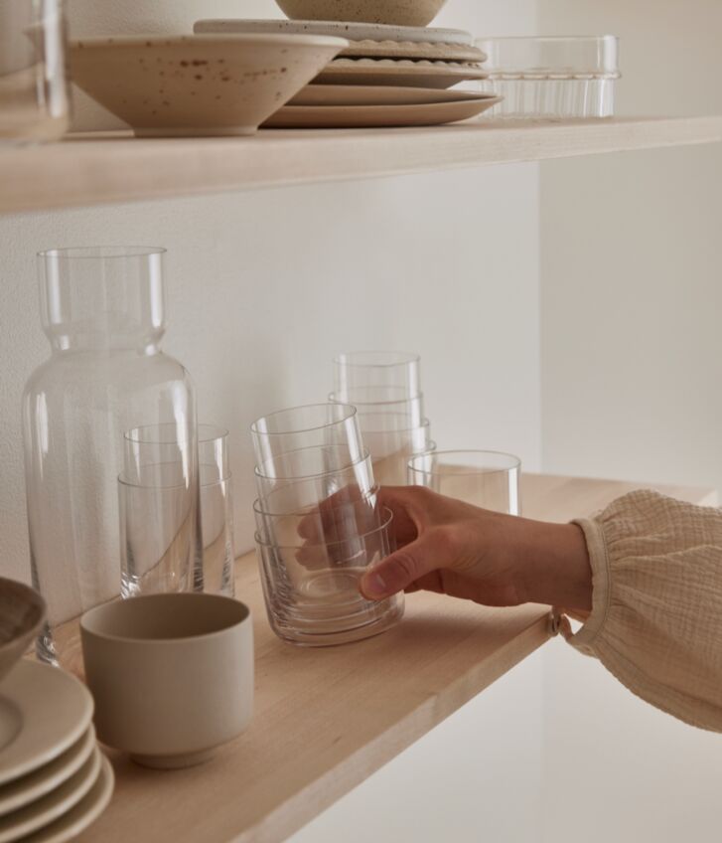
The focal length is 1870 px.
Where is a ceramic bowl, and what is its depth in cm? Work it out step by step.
Location: (198, 80)
Edge pixels: (76, 84), (347, 46)
Size in pixels = √((347 - 76)² + (84 - 46)²) = 274 px
Actual size ≈ 16.4 cm
Depth = focal length · actual size / size in pixels = 1870 · 16.4 / 274 = 111.9 cm
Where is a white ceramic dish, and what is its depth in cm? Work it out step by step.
Location: (336, 30)
Edge pixels: (195, 24), (473, 36)
Size in pixels = √((473 - 195)² + (36 - 24)²) = 278 px
Actual size ≈ 19.6 cm
Depth = focal length · actual size / size in pixels = 1870 · 19.6 / 278 = 131.8 cm
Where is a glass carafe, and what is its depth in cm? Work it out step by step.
Location: (91, 422)
Edge pixels: (62, 664), (115, 247)
Size in pixels = √((115 - 62)² + (664 - 247)²) = 420 px
Actual size ≈ 29.3 cm
Depth = focal length · actual size / size in pixels = 1870 · 29.3 / 420 = 130.5 cm
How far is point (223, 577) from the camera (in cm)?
140.9
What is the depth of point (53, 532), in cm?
129.5
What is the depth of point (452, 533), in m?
1.427
